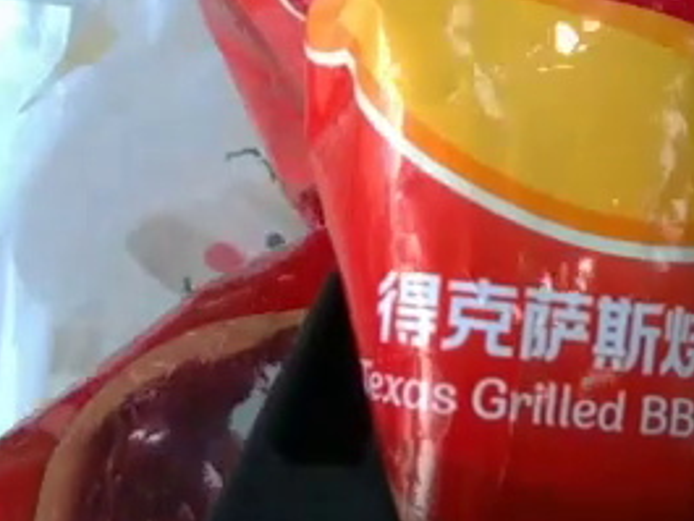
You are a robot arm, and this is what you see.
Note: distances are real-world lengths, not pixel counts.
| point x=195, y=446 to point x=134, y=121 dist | 0.151 m |
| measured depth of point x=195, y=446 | 0.095 m |
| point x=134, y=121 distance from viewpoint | 0.231 m |
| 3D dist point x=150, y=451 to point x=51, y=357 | 0.102 m |
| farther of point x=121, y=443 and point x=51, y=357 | Point x=51, y=357 |
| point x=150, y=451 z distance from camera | 0.093 m |
